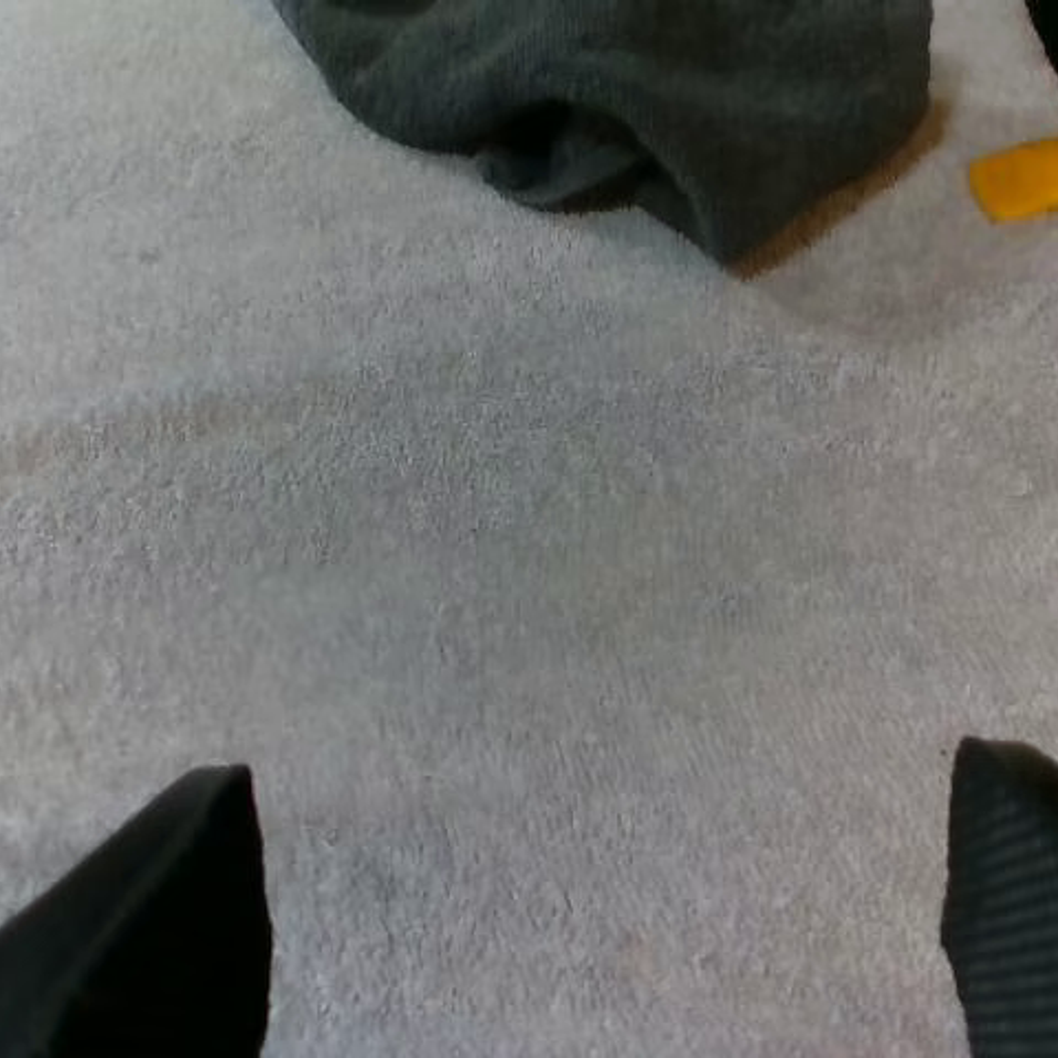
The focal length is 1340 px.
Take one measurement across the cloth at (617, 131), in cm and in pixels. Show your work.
Actual size ≈ 17.9 cm
Edge pixels: (380, 131), (911, 131)
Size in pixels = 911 - 380 = 531 px
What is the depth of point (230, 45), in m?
0.527
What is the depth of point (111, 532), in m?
0.378
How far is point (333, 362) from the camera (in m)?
0.405
